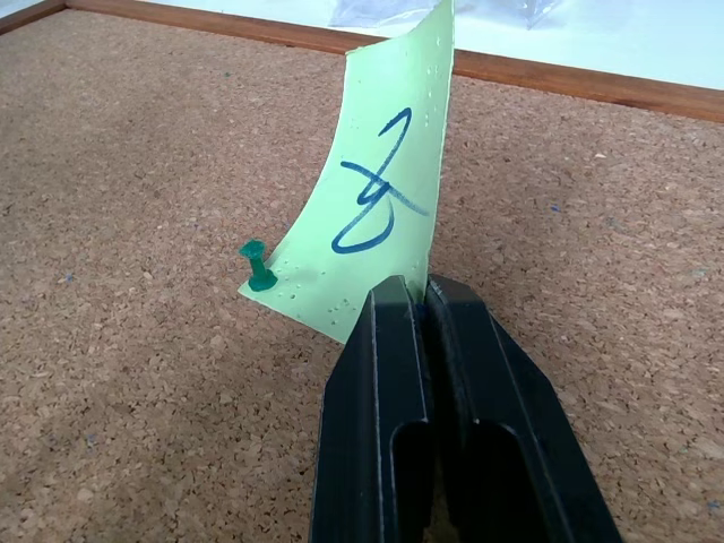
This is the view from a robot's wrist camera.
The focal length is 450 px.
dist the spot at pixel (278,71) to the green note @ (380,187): 10.7 centimeters.
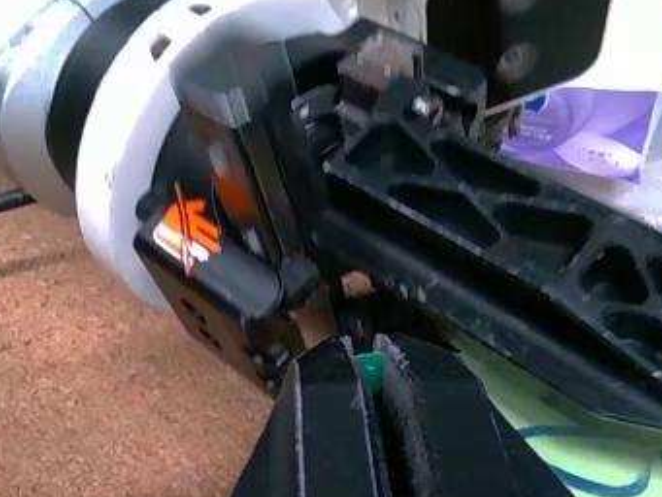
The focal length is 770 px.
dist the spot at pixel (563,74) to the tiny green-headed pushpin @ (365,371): 10.5 centimeters.
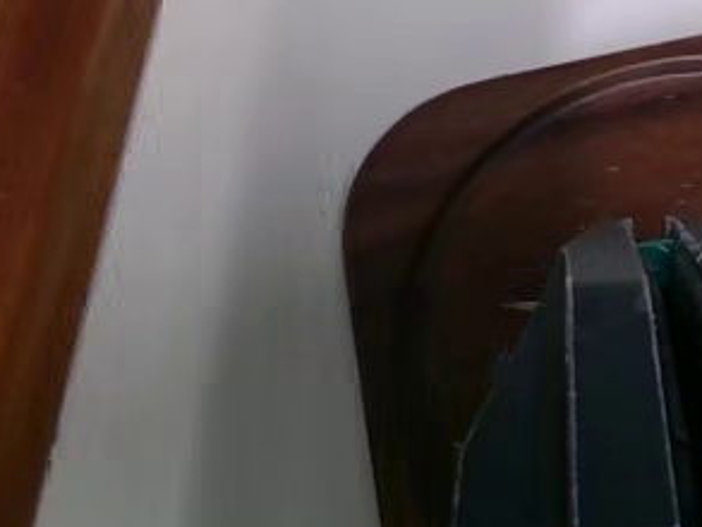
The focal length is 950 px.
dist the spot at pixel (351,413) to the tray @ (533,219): 4.0 centimeters.
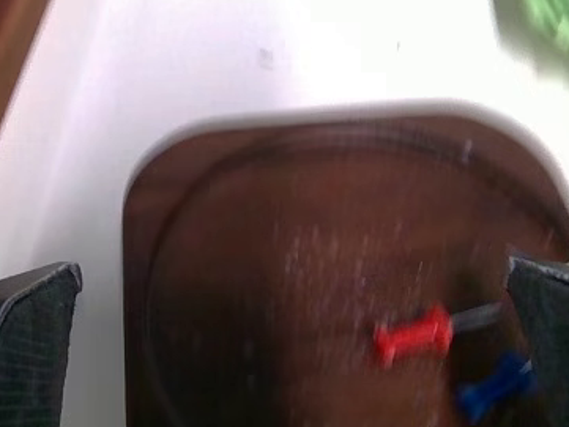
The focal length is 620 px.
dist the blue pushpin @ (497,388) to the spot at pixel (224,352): 5.1 centimeters.
